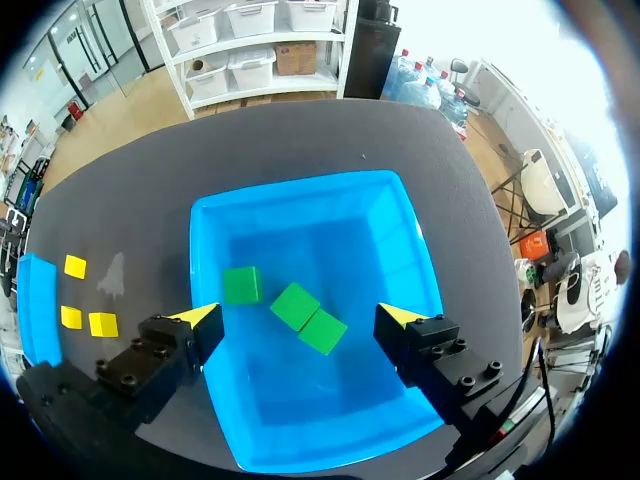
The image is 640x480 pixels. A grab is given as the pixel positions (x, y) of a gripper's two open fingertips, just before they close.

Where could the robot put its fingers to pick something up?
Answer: [[288, 338], [328, 296]]

